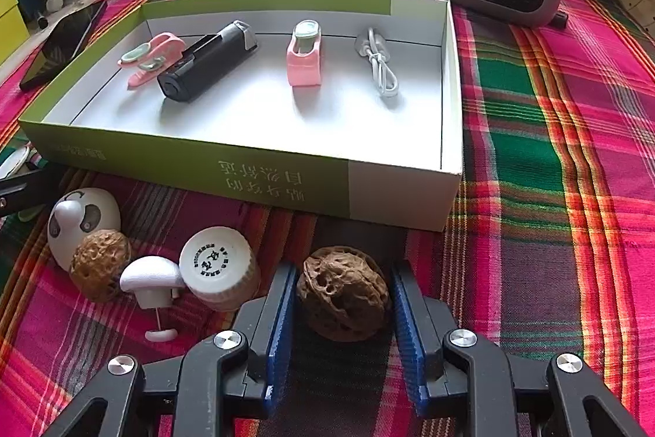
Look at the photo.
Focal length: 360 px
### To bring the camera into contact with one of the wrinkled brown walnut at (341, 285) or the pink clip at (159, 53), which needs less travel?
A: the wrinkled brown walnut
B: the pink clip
A

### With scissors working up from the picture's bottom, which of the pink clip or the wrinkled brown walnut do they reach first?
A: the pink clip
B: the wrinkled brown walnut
B

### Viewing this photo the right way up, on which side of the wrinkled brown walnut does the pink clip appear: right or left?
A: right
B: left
B

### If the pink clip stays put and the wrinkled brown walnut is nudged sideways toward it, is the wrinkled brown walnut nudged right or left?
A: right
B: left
B

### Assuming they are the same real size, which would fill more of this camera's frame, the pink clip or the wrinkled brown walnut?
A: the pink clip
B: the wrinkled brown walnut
B

